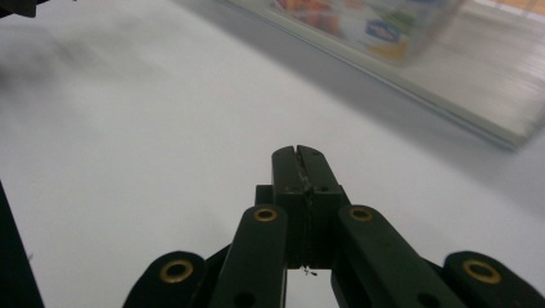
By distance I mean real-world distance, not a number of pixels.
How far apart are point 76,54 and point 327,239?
37.9cm

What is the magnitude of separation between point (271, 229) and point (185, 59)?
288 mm

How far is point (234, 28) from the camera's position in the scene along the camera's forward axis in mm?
337

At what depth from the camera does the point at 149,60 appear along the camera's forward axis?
31.3 cm

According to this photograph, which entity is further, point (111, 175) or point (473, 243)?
point (111, 175)

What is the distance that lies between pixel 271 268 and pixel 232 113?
0.22 meters

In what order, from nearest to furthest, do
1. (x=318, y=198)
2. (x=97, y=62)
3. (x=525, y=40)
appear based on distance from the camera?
(x=318, y=198)
(x=525, y=40)
(x=97, y=62)

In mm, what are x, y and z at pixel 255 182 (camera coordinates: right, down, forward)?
(-13, 23, 217)

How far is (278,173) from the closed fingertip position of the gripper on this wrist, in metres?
0.02

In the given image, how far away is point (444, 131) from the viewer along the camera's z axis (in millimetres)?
230

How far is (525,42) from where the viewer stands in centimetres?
26.0

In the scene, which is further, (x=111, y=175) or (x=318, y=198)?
(x=111, y=175)

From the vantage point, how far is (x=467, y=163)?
0.21 m

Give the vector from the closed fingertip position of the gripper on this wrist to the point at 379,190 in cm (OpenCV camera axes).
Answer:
(7.1, 2.1, 9.4)

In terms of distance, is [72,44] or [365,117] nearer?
[365,117]

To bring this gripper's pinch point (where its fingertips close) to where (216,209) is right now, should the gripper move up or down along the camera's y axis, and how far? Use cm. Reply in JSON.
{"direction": "down", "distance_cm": 3.5}

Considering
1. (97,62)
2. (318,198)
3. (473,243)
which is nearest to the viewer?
(318,198)

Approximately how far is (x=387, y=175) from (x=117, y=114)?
9.80 inches

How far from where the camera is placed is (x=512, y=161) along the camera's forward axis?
209 mm

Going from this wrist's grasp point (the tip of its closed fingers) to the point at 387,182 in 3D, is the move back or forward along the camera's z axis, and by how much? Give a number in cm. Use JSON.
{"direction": "forward", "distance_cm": 9.7}

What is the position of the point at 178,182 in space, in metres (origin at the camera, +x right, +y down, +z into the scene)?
(-0.075, 0.023, 0.222)

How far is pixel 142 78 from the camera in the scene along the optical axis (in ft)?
0.97

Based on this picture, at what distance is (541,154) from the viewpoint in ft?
0.69

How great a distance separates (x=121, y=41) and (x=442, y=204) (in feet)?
1.24

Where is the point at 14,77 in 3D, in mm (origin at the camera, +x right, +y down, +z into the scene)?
(-288, -85, 311)

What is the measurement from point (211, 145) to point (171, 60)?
13.3 centimetres

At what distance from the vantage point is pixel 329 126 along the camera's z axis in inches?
9.55
